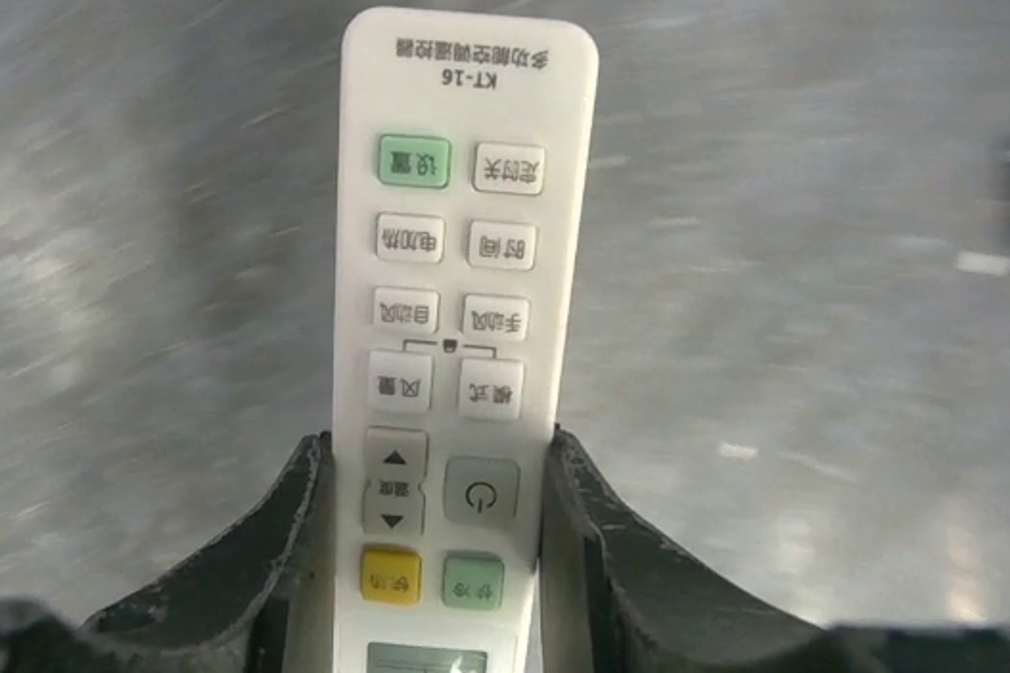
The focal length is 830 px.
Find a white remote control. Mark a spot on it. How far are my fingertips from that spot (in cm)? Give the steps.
Where the fingertips would meet: pixel (445, 454), depth ≈ 14.9 cm
White remote control: pixel (470, 87), depth ≈ 11.1 cm
Ahead = object depth - fingertip depth = 11.1 - 14.9 = -3.8 cm
Right of the fingertips ≈ 0.4 cm
Down from the fingertips ≈ -5.4 cm
Straight-line distance = √(ahead² + right² + down²) = √((-3.8)² + 0.4² + (-5.4)²) = 6.6 cm
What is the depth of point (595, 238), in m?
0.210
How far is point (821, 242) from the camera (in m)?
0.232
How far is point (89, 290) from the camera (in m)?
0.177
